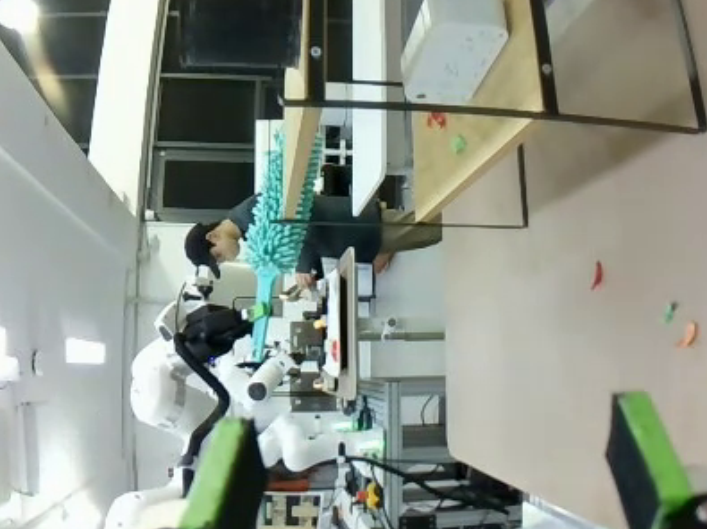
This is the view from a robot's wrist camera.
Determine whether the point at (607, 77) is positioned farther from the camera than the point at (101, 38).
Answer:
nope
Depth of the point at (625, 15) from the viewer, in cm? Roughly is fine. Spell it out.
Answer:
sixty-two centimetres
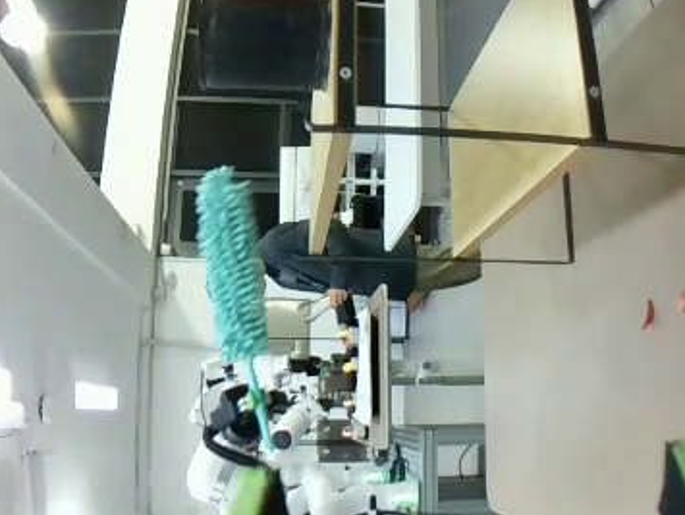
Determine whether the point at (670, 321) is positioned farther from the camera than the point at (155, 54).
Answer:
nope
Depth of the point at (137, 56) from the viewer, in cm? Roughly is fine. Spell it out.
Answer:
five hundred sixty-six centimetres
